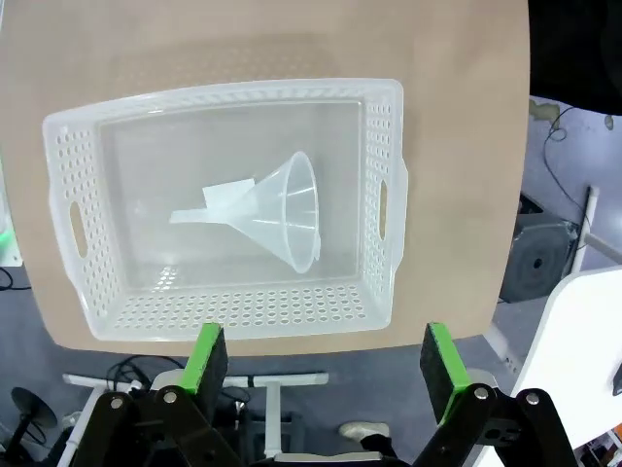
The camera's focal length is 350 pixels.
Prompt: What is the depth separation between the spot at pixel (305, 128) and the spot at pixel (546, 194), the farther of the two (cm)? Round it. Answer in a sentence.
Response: Seen from the camera, the spot at pixel (546, 194) lies further off than the spot at pixel (305, 128) by about 104 centimetres.

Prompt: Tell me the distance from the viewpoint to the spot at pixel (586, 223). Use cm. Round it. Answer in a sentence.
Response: The z-distance from the camera to the spot at pixel (586, 223) is 140 centimetres.

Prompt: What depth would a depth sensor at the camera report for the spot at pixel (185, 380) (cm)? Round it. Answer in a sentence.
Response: The depth of the spot at pixel (185, 380) is 10 centimetres.

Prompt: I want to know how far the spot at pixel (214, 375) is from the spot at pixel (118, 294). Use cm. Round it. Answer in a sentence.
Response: As the crow flies, the spot at pixel (214, 375) to the spot at pixel (118, 294) is 28 centimetres.

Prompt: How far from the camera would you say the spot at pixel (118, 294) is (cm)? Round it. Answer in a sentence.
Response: The spot at pixel (118, 294) has a depth from the camera of 34 centimetres.

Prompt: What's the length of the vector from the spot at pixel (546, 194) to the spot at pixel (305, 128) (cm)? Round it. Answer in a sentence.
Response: The Euclidean distance from the spot at pixel (546, 194) to the spot at pixel (305, 128) measures 150 centimetres.

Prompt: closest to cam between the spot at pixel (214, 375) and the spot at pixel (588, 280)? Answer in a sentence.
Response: Between the spot at pixel (588, 280) and the spot at pixel (214, 375), the nearer to the camera turns out to be the spot at pixel (214, 375).

